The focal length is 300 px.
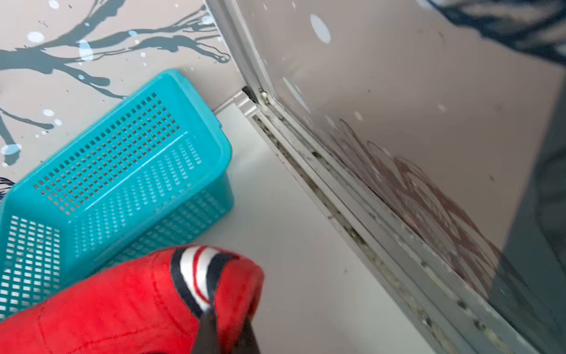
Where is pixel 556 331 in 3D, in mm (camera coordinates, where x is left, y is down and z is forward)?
(-179, 95, 255)

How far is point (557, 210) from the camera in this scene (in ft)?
0.550

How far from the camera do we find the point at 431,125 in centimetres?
20.4

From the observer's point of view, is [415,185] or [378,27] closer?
[378,27]

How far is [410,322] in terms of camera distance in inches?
11.79

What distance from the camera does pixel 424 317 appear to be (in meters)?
0.320

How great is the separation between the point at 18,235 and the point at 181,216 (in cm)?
29.0

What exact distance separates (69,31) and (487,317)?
580 millimetres

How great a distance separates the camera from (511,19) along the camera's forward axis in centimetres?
11.7

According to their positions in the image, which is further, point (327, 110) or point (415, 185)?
point (327, 110)

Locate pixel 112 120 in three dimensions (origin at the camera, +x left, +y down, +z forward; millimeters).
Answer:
(281, -86, 453)

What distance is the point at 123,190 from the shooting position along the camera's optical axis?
497mm

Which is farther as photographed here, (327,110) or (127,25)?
(127,25)

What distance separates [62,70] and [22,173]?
0.195m

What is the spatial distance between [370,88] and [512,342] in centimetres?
24.7

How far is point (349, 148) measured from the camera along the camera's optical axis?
375 mm

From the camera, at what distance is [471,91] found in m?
0.157

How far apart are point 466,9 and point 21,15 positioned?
48.5 cm

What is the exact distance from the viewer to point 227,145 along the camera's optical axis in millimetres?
328

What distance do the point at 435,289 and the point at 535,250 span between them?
0.531 feet

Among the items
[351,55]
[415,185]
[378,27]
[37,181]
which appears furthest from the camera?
[37,181]

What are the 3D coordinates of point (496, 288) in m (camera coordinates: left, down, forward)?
(-0.166, 0.082, 0.292)

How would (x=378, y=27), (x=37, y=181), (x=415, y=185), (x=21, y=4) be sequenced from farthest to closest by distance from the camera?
(x=37, y=181) > (x=21, y=4) > (x=415, y=185) > (x=378, y=27)
